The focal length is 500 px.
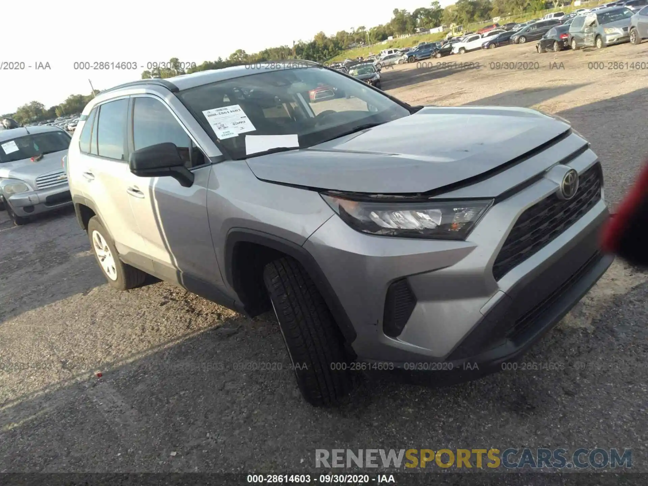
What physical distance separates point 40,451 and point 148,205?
5.21ft

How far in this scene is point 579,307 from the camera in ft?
10.4

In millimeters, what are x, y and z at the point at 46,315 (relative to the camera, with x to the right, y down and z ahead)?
(-2600, 679, 4703)

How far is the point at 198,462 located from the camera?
2.53 meters

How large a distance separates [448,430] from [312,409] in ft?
2.43

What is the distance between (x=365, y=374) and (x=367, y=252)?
0.66 metres

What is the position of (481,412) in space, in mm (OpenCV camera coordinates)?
(789, 850, 2510)

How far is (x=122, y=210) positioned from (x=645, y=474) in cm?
355

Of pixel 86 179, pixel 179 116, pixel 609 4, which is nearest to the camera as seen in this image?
pixel 179 116

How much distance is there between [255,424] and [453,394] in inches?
42.4

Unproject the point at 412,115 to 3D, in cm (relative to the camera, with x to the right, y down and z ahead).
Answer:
(60, -87, 340)

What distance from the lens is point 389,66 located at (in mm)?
52875

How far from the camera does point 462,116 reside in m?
2.96

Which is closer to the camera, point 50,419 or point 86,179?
point 50,419

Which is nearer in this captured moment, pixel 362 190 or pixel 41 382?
pixel 362 190

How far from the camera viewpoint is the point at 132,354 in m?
3.72

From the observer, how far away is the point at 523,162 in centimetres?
222

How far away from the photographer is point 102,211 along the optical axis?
13.6 feet

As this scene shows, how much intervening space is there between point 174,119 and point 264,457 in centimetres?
206

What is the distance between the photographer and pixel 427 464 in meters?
2.28

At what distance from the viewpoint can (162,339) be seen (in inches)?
152

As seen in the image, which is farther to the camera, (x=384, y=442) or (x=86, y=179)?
(x=86, y=179)

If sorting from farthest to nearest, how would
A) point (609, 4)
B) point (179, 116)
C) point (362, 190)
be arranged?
point (609, 4) > point (179, 116) > point (362, 190)
